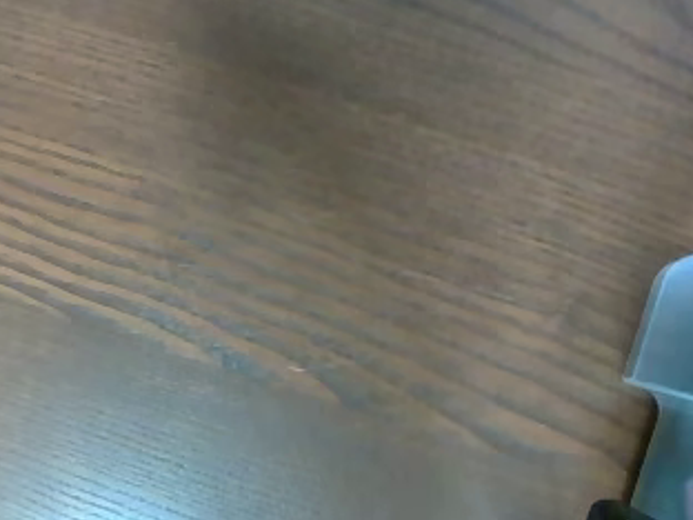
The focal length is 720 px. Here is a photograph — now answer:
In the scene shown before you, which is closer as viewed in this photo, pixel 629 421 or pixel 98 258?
pixel 98 258

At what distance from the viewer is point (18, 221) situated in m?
0.329

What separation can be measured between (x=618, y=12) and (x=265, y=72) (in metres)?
0.178

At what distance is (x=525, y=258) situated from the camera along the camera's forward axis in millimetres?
369

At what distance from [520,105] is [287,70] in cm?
11.6

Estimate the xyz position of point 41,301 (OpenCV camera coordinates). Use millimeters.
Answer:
(-146, 19, 327)

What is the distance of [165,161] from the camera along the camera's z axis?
0.344 metres

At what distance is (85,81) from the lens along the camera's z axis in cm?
34.1

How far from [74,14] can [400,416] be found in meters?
0.253

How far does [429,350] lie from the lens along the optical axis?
356 mm

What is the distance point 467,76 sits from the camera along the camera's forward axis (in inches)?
14.70

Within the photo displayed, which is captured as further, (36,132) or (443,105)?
(443,105)

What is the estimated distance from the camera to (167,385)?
0.333 m

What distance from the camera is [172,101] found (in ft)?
1.140

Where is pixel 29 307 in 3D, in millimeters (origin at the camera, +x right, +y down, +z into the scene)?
(-152, 23, 326)

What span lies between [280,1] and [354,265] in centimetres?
13.6

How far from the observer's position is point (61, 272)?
12.98 inches

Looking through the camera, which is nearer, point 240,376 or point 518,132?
point 240,376

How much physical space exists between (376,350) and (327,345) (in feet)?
0.077

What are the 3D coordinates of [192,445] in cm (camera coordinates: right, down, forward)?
(-7.3, 8.8, 33.2)

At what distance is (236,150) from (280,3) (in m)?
0.077
